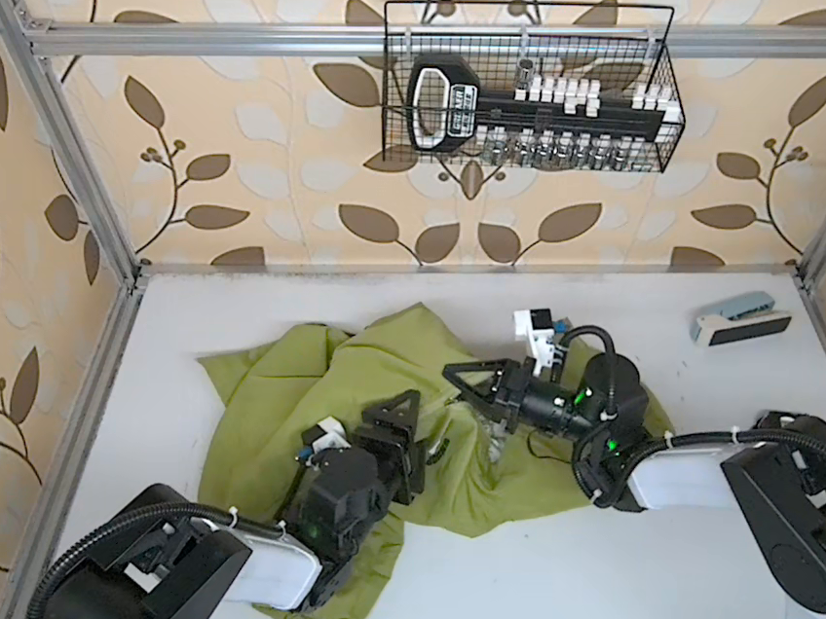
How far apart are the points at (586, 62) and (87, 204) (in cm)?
79.1
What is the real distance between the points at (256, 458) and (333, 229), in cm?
45.2
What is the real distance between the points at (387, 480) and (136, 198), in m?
0.67
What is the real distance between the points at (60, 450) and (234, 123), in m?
0.55
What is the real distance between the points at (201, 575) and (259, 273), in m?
0.81
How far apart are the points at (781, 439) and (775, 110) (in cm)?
65.0
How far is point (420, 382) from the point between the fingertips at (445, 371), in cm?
3.7
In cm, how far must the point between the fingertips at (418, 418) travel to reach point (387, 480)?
12.5
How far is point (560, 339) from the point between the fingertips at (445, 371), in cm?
14.2
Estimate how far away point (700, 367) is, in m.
1.11
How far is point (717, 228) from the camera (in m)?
1.20
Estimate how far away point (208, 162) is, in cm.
110.5
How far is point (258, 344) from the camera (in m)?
1.08
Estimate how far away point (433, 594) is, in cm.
89.3
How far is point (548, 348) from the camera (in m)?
0.86
